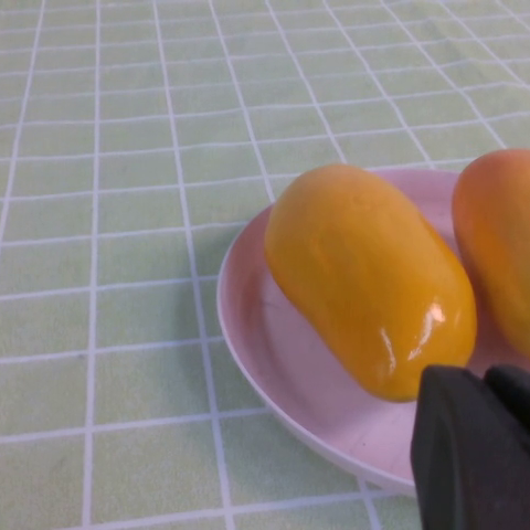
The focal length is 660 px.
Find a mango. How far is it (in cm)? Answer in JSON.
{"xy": [353, 253], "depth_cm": 24.4}
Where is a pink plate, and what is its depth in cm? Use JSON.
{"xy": [360, 431], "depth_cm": 24.8}
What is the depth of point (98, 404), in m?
0.263
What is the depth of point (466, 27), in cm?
52.2
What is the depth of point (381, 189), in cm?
26.4
